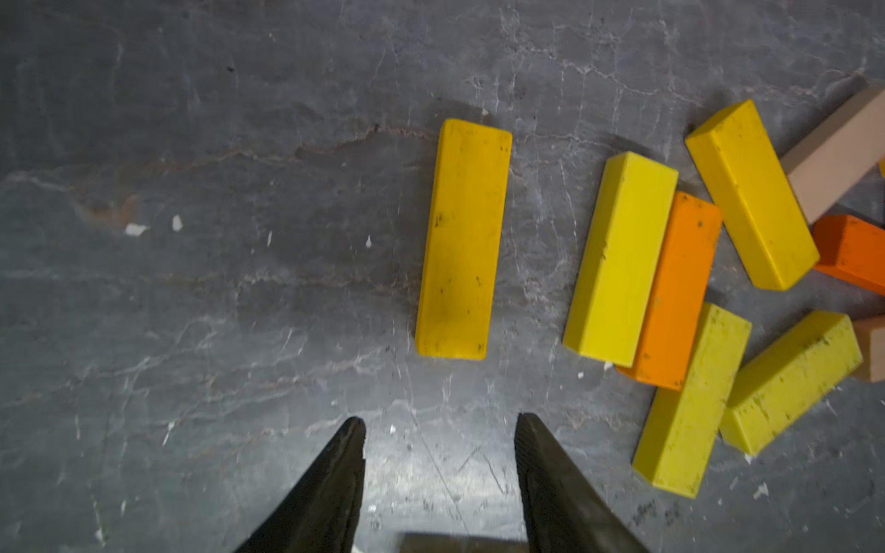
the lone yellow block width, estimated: 3.0 centimetres
